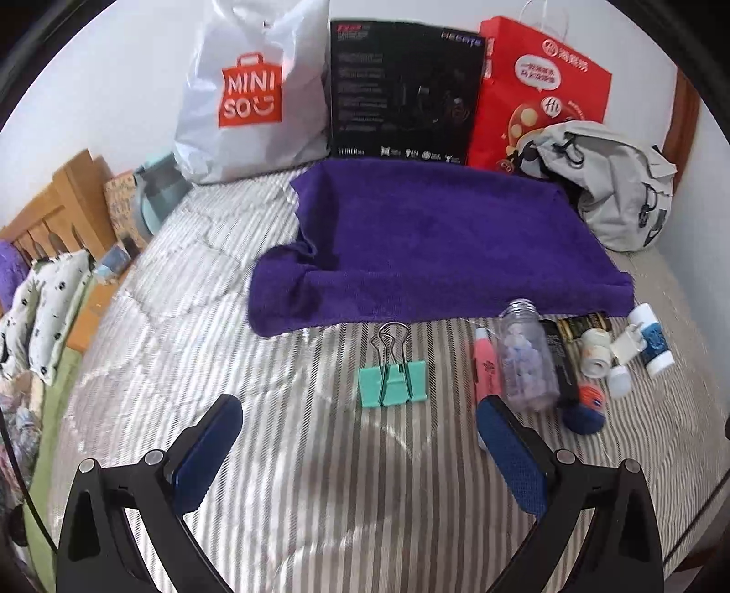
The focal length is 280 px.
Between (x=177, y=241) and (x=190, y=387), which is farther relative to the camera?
(x=177, y=241)

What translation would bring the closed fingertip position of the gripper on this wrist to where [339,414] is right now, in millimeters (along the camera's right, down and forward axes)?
(-13, 27, 38)

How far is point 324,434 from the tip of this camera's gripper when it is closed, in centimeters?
5.2

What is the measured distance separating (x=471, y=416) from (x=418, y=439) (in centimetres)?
3.9

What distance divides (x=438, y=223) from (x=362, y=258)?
0.101 m

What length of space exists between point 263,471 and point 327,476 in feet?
0.131

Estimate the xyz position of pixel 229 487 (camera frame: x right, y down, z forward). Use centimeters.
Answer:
(-8.0, 10.5, 13.5)

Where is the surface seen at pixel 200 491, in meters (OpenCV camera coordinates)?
(-0.050, 0.055, 0.064)

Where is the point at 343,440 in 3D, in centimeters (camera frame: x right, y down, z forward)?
(-1.0, 7.5, 15.8)

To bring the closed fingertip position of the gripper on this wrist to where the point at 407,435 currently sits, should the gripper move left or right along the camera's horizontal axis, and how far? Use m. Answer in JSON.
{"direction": "right", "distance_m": 0.029}

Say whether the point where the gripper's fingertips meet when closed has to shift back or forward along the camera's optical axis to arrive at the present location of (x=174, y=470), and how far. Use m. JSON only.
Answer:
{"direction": "back", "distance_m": 0.074}

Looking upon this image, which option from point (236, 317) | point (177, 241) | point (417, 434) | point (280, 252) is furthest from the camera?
point (177, 241)

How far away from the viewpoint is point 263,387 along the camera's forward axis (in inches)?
7.04

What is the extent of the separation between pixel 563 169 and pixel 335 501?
17.43 inches

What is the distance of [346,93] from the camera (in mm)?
302

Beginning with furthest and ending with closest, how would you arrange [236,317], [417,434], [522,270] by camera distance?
[522,270]
[236,317]
[417,434]

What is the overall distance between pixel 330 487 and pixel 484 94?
1.550 feet

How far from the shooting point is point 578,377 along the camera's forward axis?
17.8cm

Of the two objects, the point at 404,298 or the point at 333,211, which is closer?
the point at 404,298

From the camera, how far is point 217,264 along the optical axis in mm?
253

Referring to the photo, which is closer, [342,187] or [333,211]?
[333,211]

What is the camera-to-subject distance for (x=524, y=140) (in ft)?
0.990

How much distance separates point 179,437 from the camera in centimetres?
7.1

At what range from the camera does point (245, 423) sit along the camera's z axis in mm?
162

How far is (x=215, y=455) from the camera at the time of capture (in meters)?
0.079

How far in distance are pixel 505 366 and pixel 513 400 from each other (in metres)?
0.026

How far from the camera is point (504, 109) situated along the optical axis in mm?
276
